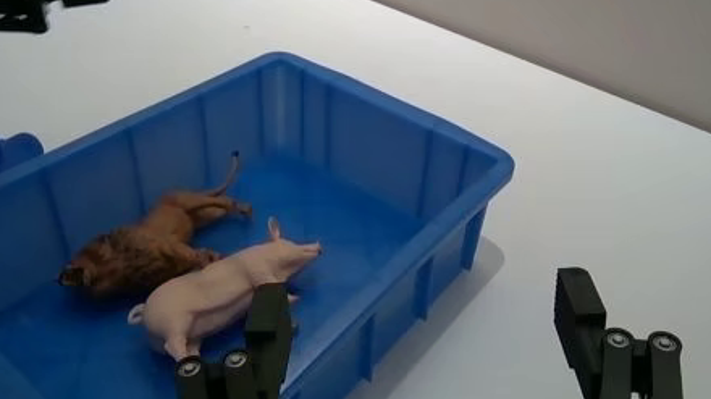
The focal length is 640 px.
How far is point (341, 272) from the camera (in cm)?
35.5
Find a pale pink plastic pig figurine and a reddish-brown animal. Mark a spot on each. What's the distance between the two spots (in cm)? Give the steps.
Pale pink plastic pig figurine: pixel (197, 304), depth ~ 29.0 cm
Reddish-brown animal: pixel (128, 260), depth ~ 30.9 cm
Difference across the image ~ 4.4 cm
Depth difference = 30.9 - 29.0 = 1.9 cm
Distance = sqrt(difference across the image**2 + depth difference**2) = sqrt(4.4**2 + 1.9**2) = 4.8 cm
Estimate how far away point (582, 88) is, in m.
0.559
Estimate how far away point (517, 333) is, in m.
0.334
